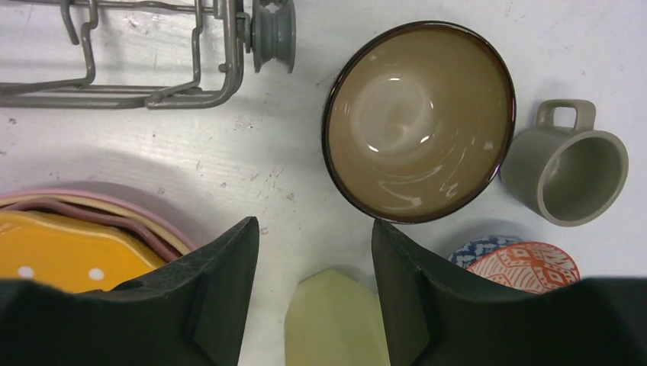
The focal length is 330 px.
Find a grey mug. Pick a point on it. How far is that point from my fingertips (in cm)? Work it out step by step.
Where the fingertips would meet: pixel (314, 223), depth ≈ 14.9 cm
Grey mug: pixel (564, 168), depth ≈ 25.2 cm
Ahead = object depth - fingertip depth = 25.2 - 14.9 = 10.3 cm
Right of the fingertips ≈ 19.1 cm
Down from the fingertips ≈ -2.9 cm
Distance = √(ahead² + right² + down²) = √(10.3² + 19.1² + (-2.9)²) = 21.9 cm
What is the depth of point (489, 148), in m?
0.20
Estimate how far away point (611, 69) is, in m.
0.25
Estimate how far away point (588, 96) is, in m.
0.26
